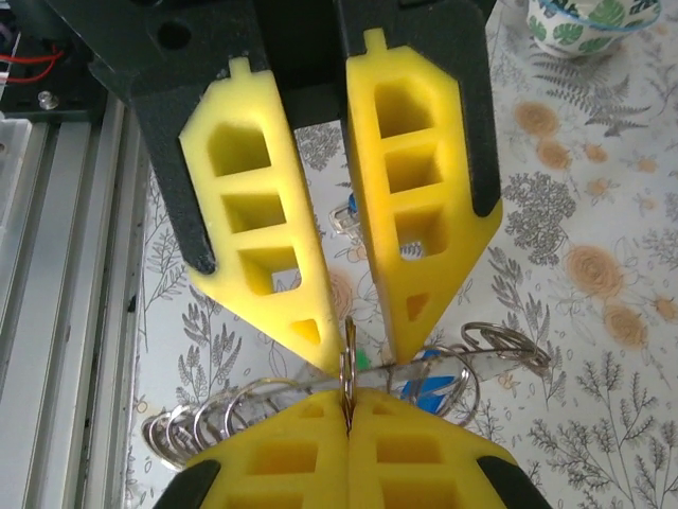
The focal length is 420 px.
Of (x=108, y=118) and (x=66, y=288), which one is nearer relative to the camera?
(x=66, y=288)

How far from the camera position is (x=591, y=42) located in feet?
1.184

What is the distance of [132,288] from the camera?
26.4cm

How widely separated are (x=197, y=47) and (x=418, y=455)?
8.5 cm

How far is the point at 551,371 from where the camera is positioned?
0.843ft

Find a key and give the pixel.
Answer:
(346,345)

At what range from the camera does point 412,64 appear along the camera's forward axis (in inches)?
3.04

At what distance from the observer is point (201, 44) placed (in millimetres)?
77

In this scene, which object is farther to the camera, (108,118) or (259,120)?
(108,118)

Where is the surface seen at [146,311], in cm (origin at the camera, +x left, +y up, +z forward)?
(11.9, -3.5, 25.1)

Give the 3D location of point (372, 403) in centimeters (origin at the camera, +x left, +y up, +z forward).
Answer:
(-0.6, -3.0, 8.3)

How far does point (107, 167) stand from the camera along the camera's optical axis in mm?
298

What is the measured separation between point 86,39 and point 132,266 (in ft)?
0.716

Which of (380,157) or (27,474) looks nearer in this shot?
(380,157)

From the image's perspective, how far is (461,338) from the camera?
0.262 meters

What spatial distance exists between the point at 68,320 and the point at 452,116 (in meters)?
0.259

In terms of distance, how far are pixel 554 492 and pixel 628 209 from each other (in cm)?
22.2

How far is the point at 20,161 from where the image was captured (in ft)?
0.952
